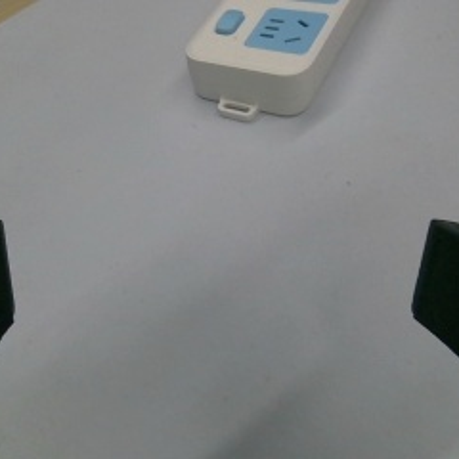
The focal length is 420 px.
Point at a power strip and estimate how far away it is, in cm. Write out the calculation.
Location: (264, 46)
Endpoints: (188, 60), (331, 60)
Size in the image = 331 − 188 = 143 px
Actual size ≈ 7.6 cm
Distance = focal length × actual size ÷ size in the image = 420 × 7.6 ÷ 143 = 22.3 cm
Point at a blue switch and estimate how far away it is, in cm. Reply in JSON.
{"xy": [230, 21], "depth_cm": 22.9}
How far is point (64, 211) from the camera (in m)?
0.223
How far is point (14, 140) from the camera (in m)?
0.264
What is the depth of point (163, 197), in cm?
21.3
